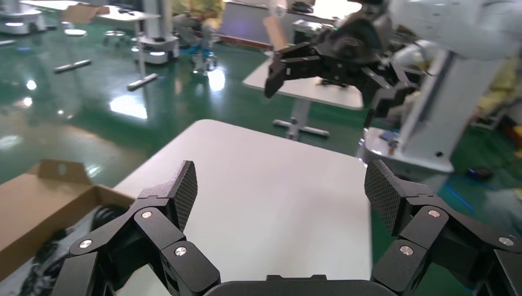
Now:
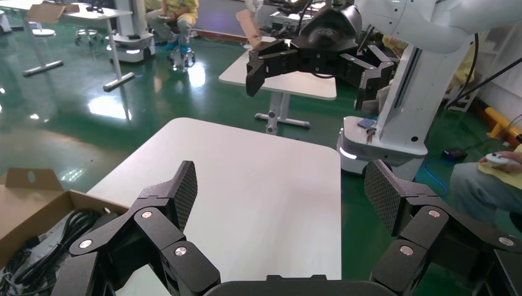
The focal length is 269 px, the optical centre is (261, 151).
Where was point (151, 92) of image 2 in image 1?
[172, 93]
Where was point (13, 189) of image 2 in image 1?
[44, 180]
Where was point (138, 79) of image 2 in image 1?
[161, 80]
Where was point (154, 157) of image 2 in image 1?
[179, 157]
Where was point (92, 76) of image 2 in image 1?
[117, 75]
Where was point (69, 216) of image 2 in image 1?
[96, 211]
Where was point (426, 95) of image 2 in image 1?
[455, 109]
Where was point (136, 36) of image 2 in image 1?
[161, 39]
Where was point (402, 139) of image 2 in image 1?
[426, 153]
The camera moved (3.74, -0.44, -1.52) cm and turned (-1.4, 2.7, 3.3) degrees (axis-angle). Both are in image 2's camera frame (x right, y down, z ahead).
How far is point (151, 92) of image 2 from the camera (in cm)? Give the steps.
Same point in image 1: (172, 93)
Lens distortion: small
Corrected for the turn = (172, 93) rotated by (1.4, -2.7, -3.3) degrees = (154, 91)
Parallax in x = 154 - 151 = 3 px, too small to triangulate
Estimated depth ≈ 293.7 cm
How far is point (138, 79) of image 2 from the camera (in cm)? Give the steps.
Same point in image 1: (161, 80)
Lens distortion: small
Corrected for the turn = (161, 80) rotated by (1.4, -2.7, -3.3) degrees = (141, 78)
Parallax in x = 141 - 138 = 3 px, too small to triangulate
Estimated depth ≈ 321.1 cm
